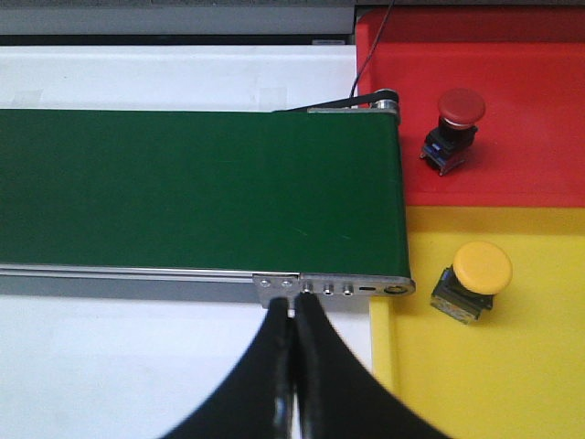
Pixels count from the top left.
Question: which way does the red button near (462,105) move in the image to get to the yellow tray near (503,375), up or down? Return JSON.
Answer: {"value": "down"}

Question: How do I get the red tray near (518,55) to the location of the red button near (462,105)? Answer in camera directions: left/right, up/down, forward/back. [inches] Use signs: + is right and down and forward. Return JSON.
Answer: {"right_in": -4.4, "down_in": 3.4, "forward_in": -5.2}

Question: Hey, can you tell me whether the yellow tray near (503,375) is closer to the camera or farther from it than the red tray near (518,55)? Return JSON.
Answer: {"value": "closer"}

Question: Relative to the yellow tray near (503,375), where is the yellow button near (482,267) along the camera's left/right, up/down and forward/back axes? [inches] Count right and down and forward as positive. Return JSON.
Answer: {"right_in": -1.2, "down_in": -3.3, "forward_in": -1.4}

